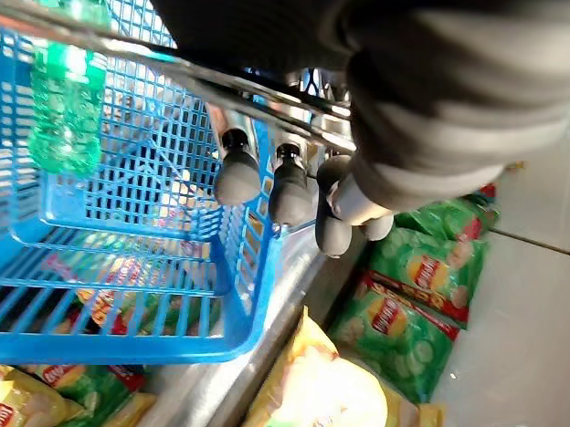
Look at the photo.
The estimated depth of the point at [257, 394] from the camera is 330 millimeters.
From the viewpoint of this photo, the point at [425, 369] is 449 millimeters away.
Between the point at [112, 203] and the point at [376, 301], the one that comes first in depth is the point at [112, 203].
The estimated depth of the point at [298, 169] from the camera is 131 millimeters.
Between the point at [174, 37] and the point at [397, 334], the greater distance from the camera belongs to the point at [397, 334].
